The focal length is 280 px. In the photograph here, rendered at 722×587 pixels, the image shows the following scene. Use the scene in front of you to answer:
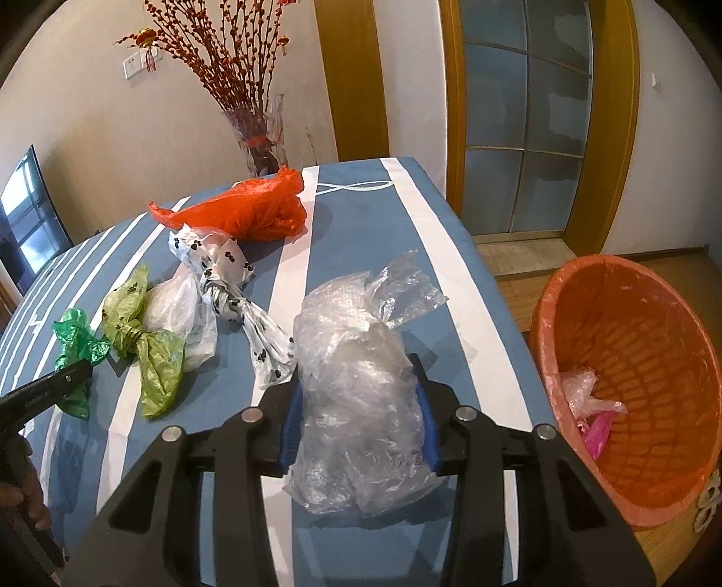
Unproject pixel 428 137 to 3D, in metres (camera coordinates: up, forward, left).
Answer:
(0.506, 0.768, -0.222)

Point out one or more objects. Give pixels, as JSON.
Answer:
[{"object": "crumpled clear plastic bag", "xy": [356, 316]}, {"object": "orange-lined basket", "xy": [654, 343]}]

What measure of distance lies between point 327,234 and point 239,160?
29.28 inches

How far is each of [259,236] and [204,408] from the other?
0.171 metres

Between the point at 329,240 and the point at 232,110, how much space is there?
1.332 feet

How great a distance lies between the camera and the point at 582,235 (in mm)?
1203

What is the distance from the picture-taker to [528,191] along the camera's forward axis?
1.208m

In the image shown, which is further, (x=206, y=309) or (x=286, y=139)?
(x=286, y=139)

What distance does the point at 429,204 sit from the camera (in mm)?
296

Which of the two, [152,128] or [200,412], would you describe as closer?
[200,412]

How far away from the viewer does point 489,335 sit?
16.6cm

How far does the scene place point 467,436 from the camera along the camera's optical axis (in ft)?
0.218

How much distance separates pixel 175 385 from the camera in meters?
0.146

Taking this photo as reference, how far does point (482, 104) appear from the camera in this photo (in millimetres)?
905

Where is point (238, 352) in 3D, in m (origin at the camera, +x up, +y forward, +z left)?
(-0.040, 0.178, 0.085)

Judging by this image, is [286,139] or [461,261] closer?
[461,261]

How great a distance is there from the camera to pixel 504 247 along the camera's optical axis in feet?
4.585

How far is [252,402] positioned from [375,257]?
5.95 inches
